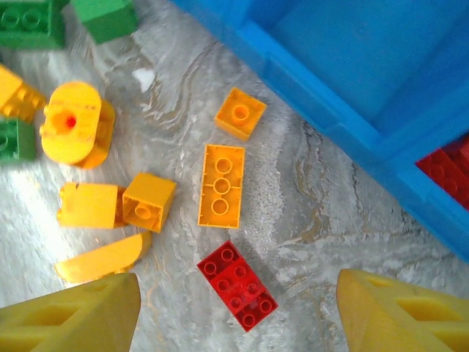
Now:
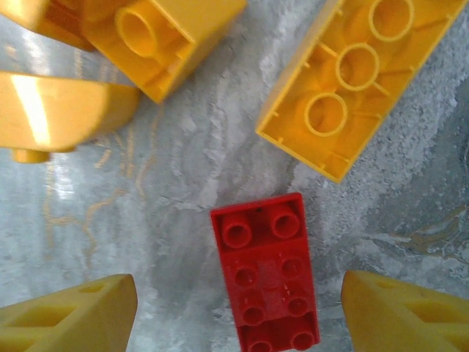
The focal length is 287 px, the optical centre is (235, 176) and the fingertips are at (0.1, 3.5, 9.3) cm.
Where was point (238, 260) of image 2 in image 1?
[217, 280]
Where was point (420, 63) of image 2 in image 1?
[241, 174]
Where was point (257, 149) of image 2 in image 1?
[208, 231]
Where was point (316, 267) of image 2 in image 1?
[265, 273]
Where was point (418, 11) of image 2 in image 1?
[232, 159]
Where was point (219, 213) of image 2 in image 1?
[200, 263]
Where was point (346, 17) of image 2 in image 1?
[209, 172]
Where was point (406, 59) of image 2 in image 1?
[237, 174]
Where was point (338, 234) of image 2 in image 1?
[265, 251]
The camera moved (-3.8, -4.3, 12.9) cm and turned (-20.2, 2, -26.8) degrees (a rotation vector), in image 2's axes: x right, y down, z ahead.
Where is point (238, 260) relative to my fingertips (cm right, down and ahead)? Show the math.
Match in image 1: (217, 280)
Lens distortion: small
Without the rotation = (217, 280) rotated by (20.2, -2, 26.8) degrees = (188, 158)
Shift in y = 158 - 260 = -102 px
Pixels from centre = 158 - 176 = -18 px
Depth = (focal length * move down - pixels from centre * move ahead) / shift = (287 * (-4.3) - (-18) * 12.9) / (-102) = (-1234.1 - (-232.2)) / (-102) = -1001.9 / (-102) = 9.8 cm
Right of the camera = (x - centre x) * depth / focal length = (238 - 235) * 9.8 / 287 = 0.1 cm
Down from the camera = (y - centre y) * depth / focal length = (260 - 176) * 9.8 / 287 = 2.9 cm
Offset = (right, down, depth) - fingertips = (0.1, 2.9, 9.8) - (0.1, 3.5, 9.3) = (0.0, -0.6, 0.5) cm
Would the fingertips close on that exact spot? maybe
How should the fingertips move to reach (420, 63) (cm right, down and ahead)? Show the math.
Match in image 1: (241, 174)
Lens distortion: small
Without the rotation = (241, 174) rotated by (20.2, -2, 26.8) degrees = (256, 73)
Shift in x = 256 - 420 = -164 px
Pixels from centre = 256 - 235 = 21 px
Depth = (focal length * move right - pixels from centre * move ahead) / shift = (287 * (-3.8) - 21 * 12.9) / (-164) = (-1090.6 - 270.9) / (-164) = -1361.5 / (-164) = 8.3 cm
Right of the camera = (x - centre x) * depth / focal length = (420 - 235) * 8.3 / 287 = 5.4 cm
Down from the camera = (y - centre y) * depth / focal length = (63 - 176) * 8.3 / 287 = -3.3 cm
Offset = (right, down, depth) - fingertips = (5.4, -3.3, 8.3) - (0.1, 3.5, 9.3) = (5.3, -6.8, -1.0) cm
Would the fingertips close on that exact spot? no
